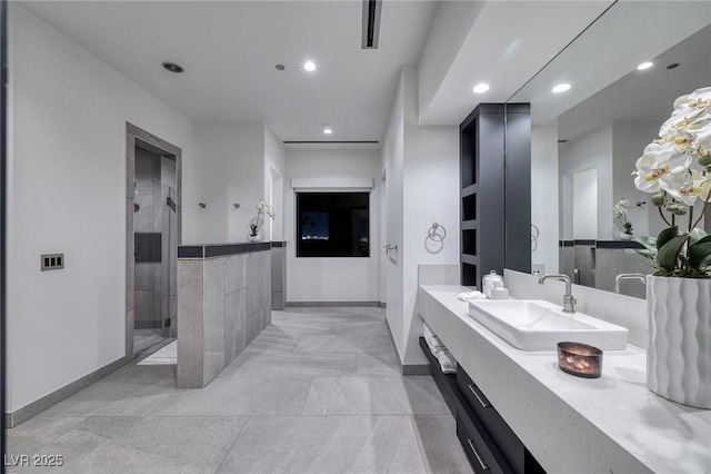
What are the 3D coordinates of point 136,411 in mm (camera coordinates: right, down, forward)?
(-1544, 1223, 2086)

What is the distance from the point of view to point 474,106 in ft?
7.63

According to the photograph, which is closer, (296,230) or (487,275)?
(487,275)

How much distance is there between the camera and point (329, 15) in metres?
2.07

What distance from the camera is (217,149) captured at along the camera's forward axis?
409 centimetres

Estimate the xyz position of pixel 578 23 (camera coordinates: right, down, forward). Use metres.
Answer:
(1.04, -0.99, 1.38)

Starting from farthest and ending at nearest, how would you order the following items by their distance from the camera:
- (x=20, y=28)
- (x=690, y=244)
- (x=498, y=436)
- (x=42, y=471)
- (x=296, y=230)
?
(x=296, y=230) > (x=20, y=28) > (x=42, y=471) > (x=498, y=436) > (x=690, y=244)

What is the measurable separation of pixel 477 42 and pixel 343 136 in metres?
3.20

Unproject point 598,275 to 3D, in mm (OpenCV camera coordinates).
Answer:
(1110, 175, 1355)

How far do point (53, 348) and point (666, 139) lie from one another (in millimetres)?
3469

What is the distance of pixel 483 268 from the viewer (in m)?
2.31

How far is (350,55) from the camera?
2531 mm

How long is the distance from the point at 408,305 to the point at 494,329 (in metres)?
1.45

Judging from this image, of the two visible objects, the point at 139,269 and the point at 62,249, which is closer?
the point at 62,249

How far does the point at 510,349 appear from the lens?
1083 millimetres

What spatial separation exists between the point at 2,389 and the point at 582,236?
6.62 feet

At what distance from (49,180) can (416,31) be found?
9.61 feet

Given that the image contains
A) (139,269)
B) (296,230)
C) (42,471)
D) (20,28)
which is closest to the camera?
(42,471)

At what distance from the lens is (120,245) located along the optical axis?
2.86 m

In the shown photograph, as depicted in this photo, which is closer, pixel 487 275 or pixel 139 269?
pixel 487 275

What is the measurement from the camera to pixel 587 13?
1.32 meters

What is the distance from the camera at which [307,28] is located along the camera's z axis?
2.21 metres

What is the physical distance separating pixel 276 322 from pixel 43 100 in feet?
10.8
